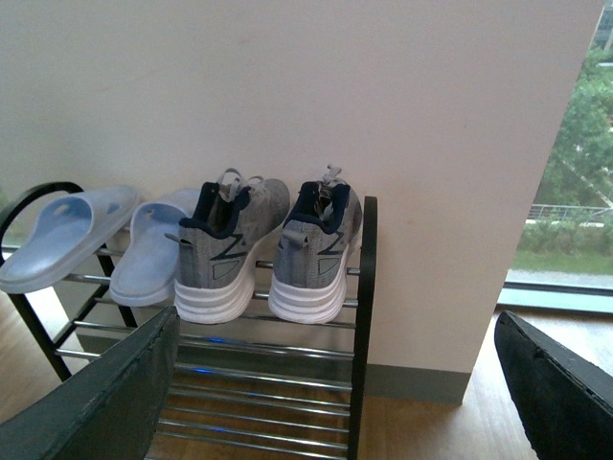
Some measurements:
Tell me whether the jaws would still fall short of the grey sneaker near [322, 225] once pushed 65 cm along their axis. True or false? False
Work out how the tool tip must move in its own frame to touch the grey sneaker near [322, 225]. 0.8 cm right; 13.0 cm down; 28.9 cm forward
